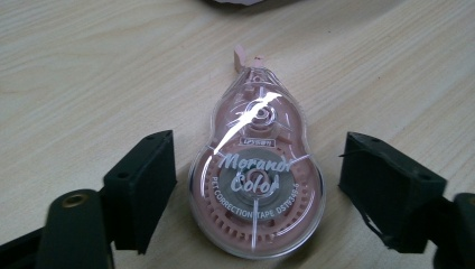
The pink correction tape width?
0.046 m
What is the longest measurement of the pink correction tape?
0.066 m
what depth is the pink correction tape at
0.084 m
